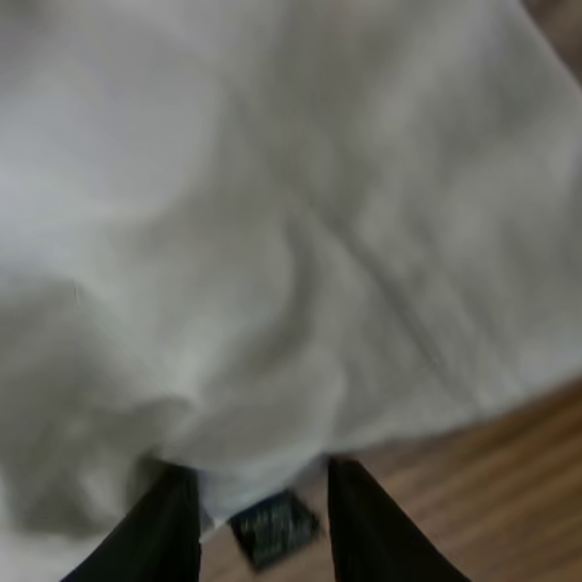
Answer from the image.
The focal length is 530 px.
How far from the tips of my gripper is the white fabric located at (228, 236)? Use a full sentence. The gap from the gripper tips to the white fabric located at (228, 236) is around 0.048 m.
